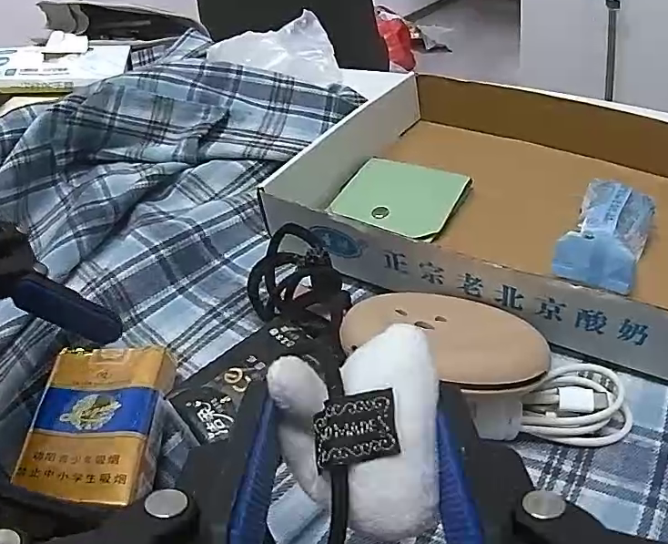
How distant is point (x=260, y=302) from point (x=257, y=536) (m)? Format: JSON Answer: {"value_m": 0.185}
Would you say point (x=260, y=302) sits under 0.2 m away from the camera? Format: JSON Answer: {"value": false}
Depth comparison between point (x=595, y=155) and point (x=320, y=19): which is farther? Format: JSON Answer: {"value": "point (x=320, y=19)"}
